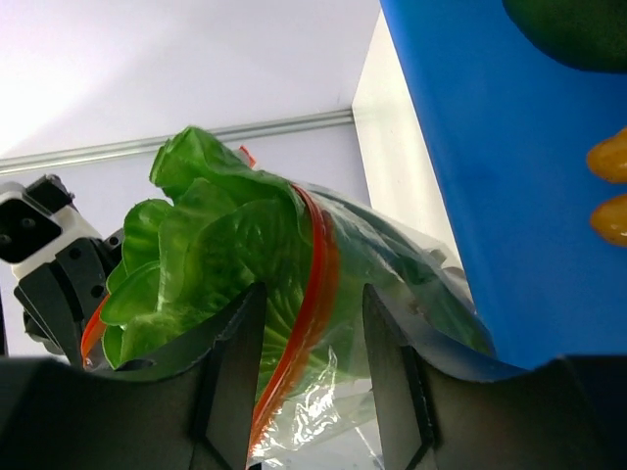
Work out how far the zipper strip at (315, 284) is from the surface at (221, 240). Round it.
=> 4 cm
What is the true 3D distance from the surface at (412, 330) to the surface at (212, 395)? Round it.
=> 5 cm
Which lies at a shorter distance from the camera: the surface at (412, 330) or the surface at (167, 298)?
=> the surface at (412, 330)
Is the surface at (170, 185) at less than 10 cm from the camera?
=> no
Tell me: the zipper strip at (315, 284) or the surface at (212, 395), which is nearer the camera?
=> the surface at (212, 395)
Looking at this photo, what's the depth of the surface at (155, 284)? Round it.
=> 15 cm
Between the surface at (155, 284) and the surface at (393, 132), how far is it? Round it.
=> 60 cm
Of the two, the surface at (221, 240) and the surface at (393, 132), which one is farther back?
=> the surface at (393, 132)
